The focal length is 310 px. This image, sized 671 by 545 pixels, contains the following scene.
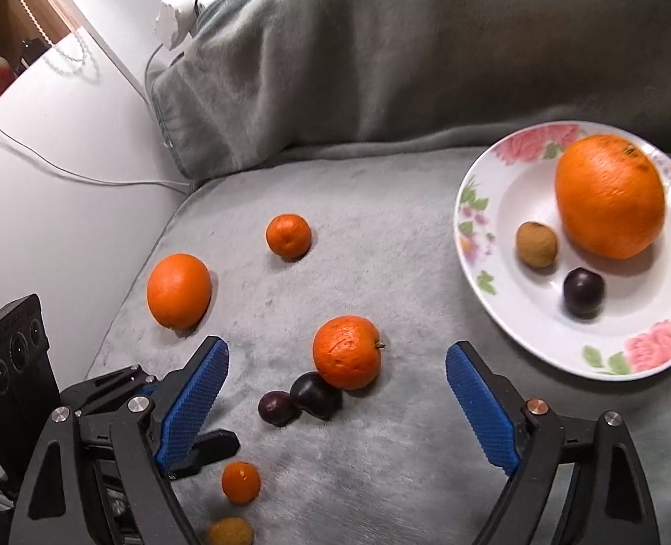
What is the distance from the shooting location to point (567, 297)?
0.12 m

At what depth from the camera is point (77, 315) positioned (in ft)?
1.07

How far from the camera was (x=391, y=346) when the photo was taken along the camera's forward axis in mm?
170

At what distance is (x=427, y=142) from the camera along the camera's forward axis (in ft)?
0.83

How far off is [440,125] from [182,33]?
1.104 feet

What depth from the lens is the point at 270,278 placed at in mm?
253

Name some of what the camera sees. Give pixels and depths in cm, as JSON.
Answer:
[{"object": "grey blanket", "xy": [382, 467], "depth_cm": 13.0}]

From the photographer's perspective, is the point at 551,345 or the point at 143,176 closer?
the point at 551,345

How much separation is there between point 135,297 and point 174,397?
1.251ft

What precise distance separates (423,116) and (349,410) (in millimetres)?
241

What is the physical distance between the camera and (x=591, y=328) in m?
0.11

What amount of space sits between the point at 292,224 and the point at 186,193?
338 millimetres

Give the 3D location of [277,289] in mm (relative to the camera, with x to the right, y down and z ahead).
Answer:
(-47, 13, 243)

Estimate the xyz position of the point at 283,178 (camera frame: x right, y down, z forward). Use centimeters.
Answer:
(-6.0, -10.8, 33.6)

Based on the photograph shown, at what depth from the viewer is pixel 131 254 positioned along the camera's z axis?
40.2 centimetres

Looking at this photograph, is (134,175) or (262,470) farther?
(134,175)

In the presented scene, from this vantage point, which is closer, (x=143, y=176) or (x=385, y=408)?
(x=385, y=408)

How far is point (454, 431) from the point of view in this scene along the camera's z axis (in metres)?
0.13
